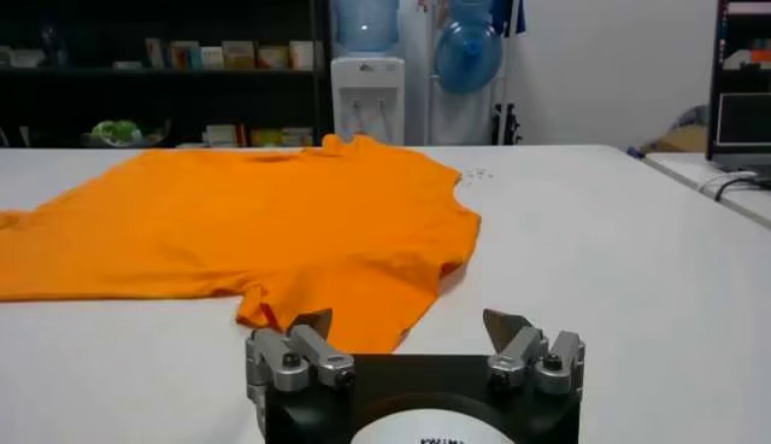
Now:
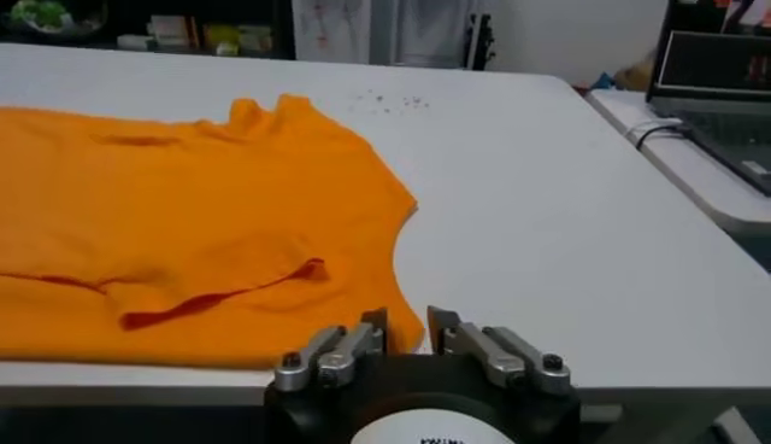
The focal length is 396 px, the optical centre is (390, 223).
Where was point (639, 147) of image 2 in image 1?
[717, 200]
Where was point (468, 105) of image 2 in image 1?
[530, 174]
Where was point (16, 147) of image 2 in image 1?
[125, 230]
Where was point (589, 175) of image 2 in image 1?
[679, 228]
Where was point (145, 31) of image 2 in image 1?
[200, 139]
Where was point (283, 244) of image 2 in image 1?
[396, 305]
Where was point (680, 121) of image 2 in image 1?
[753, 173]
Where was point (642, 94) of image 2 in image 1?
[700, 154]
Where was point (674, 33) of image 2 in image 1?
[723, 95]
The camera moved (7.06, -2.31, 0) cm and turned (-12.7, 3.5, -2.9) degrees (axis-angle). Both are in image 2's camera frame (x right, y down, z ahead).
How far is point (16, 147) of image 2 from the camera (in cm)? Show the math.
Same point in image 1: (125, 230)
Lens distortion: small
With the camera's turn undone = (125, 230) rotated by (12.7, -3.5, 2.9) degrees = (83, 124)
Disparity in x = 83 - 16 = 67 px
Pixels from centre = 83 - 390 = -307 px
Depth = (focal length · move right - pixels from centre · move ahead) / disparity = (396 · 7.06 - (-307) · 0) / 67 = (2795.76 - 0) / 67 = 2795.76 / 67 = 41.7 cm
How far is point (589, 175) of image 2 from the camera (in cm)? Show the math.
Same point in image 1: (679, 228)
Lens distortion: small
With the camera's turn undone = (679, 228) rotated by (12.7, -3.5, 2.9) degrees = (650, 155)
Disparity in x = 650 - 589 = 61 px
Pixels from centre = 650 - 390 = 260 px
Depth = (focal length · move right - pixels from centre · move ahead) / disparity = (396 · 7.06 - 260 · 0) / 61 = (2795.76 - 0) / 61 = 2795.76 / 61 = 45.8 cm
